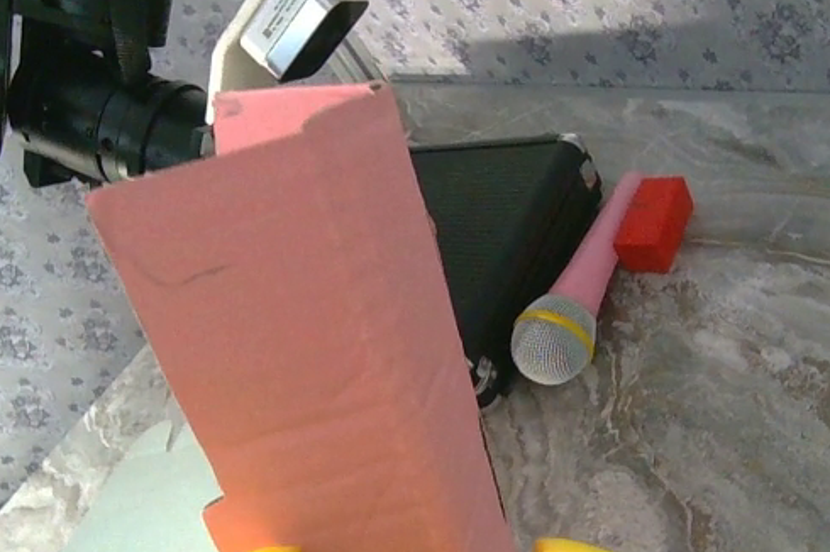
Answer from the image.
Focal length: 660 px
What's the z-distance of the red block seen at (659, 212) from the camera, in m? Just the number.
0.429
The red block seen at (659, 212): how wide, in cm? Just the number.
4.0
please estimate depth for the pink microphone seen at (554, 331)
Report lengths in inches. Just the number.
15.6
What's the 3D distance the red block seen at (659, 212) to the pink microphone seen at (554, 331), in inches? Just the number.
4.4
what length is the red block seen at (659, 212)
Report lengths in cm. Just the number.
6.9
